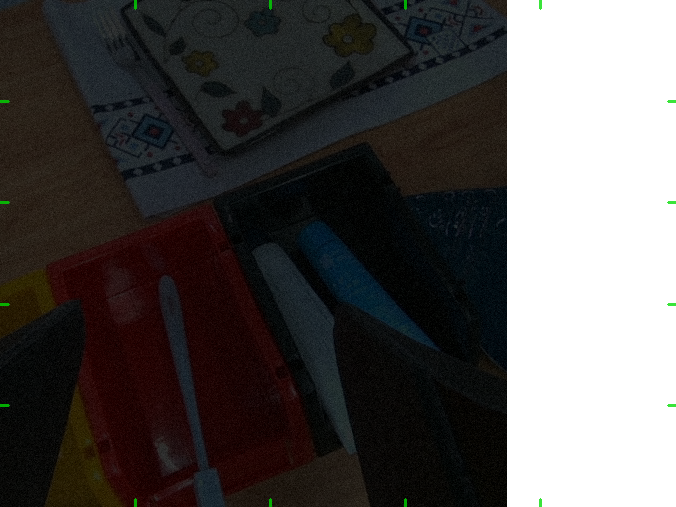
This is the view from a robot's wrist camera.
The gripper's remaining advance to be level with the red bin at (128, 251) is one hundred twenty-one millimetres.
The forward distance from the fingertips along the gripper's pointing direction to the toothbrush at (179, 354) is seventy-one millimetres.
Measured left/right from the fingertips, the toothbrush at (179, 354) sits twenty-three millimetres left.
